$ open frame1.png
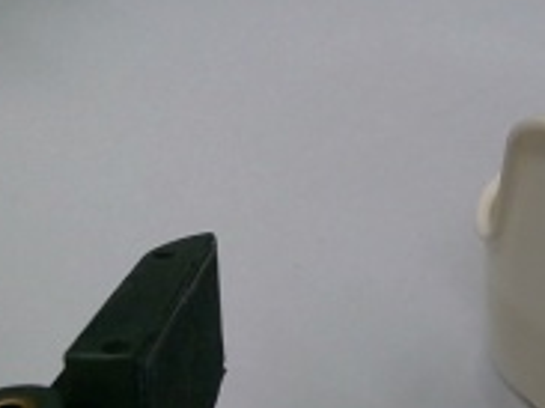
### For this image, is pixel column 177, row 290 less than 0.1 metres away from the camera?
Yes.

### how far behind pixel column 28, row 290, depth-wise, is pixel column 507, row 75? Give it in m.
0.049 metres.

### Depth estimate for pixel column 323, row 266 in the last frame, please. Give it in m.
0.208 metres.

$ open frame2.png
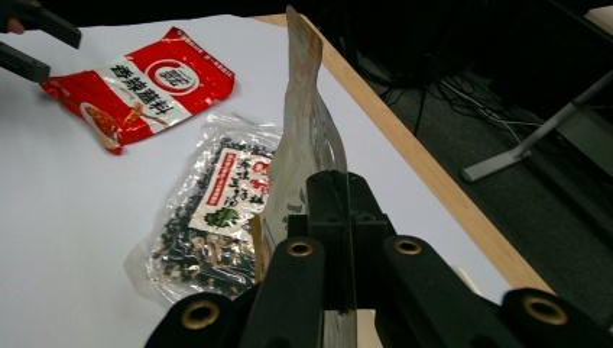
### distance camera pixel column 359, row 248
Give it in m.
0.076 metres.

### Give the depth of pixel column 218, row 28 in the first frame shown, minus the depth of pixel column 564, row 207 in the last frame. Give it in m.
-1.170 metres.

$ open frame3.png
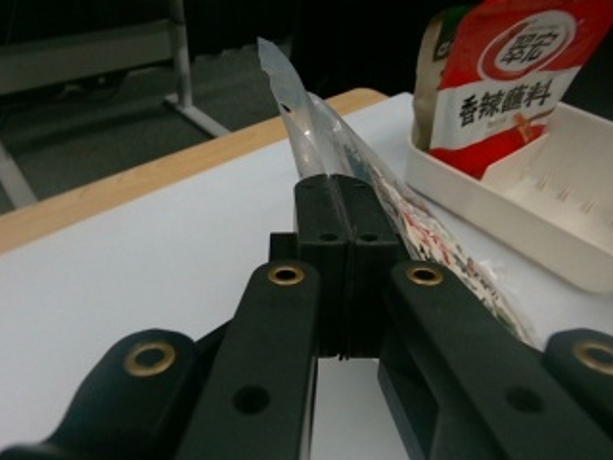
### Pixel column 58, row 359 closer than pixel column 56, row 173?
Yes.

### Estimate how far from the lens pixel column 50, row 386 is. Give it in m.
0.251 metres.

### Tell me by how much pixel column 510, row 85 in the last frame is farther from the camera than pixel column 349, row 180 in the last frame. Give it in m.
0.252 metres.

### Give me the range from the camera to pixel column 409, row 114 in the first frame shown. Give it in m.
0.261 metres.

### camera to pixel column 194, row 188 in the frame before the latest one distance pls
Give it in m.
0.365 metres.

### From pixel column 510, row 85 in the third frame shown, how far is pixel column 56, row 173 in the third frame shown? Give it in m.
1.545 metres.

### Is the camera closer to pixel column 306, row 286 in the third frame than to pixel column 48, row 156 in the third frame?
Yes.

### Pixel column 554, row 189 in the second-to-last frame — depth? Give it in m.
1.575 metres.

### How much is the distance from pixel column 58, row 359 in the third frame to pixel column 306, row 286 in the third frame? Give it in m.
0.258 metres.

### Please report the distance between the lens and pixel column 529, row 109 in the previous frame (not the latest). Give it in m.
1.845 metres.

